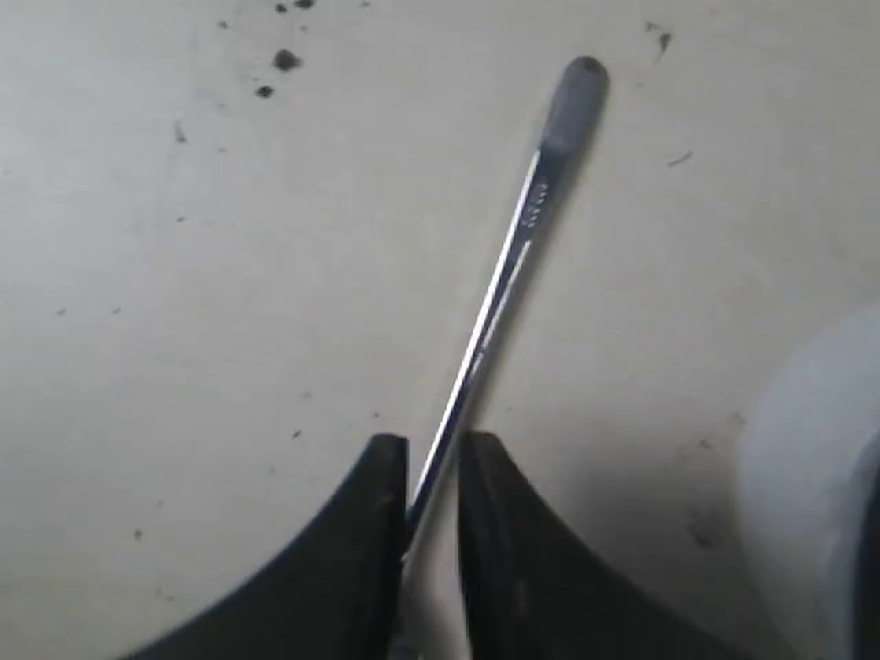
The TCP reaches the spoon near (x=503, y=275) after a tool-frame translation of 1.8 cm to the right, 1.7 cm up and 6.6 cm forward.
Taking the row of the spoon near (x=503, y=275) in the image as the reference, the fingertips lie below it.
